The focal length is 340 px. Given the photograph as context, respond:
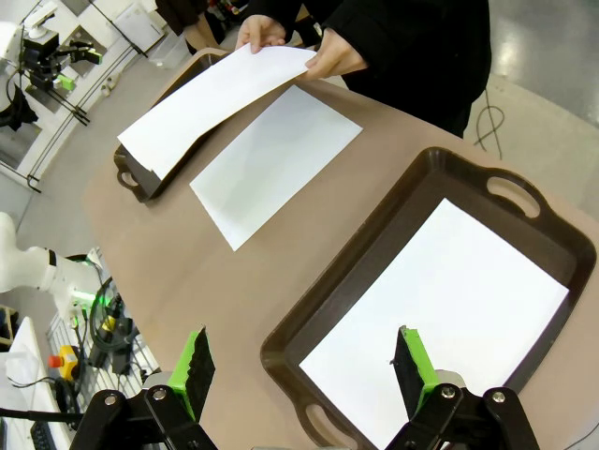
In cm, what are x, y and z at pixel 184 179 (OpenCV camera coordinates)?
(-24.3, -11.8, 67.3)

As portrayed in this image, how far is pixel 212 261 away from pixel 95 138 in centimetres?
344.5

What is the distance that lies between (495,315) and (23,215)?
200.47 inches

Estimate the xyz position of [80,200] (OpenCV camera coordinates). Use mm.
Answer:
(-2090, -337, 2708)

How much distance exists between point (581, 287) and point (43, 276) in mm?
1108

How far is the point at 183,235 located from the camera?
61.1cm

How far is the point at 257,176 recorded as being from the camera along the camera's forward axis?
589 mm

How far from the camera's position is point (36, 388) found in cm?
79.3

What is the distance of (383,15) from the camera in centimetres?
39.0

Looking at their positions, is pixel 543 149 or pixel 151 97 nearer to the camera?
pixel 543 149

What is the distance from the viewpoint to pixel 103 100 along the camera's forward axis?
3.451 m

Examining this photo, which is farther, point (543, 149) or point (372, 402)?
point (543, 149)

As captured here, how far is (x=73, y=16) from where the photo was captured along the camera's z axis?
273.4 centimetres

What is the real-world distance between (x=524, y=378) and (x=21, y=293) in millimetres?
4177

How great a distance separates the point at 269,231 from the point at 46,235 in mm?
3484

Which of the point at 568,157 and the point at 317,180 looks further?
the point at 568,157

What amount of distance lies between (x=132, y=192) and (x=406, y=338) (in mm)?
783

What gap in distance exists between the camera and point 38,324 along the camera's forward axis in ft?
7.770

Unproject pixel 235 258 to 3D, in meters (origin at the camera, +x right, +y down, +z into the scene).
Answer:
(-0.107, 0.036, 0.542)

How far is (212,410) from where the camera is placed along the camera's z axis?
1.483ft

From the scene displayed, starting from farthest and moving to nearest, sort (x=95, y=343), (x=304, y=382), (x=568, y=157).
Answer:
1. (x=568, y=157)
2. (x=95, y=343)
3. (x=304, y=382)

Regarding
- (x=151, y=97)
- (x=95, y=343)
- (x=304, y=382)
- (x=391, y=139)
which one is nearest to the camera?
(x=304, y=382)

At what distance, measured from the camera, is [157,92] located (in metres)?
2.817
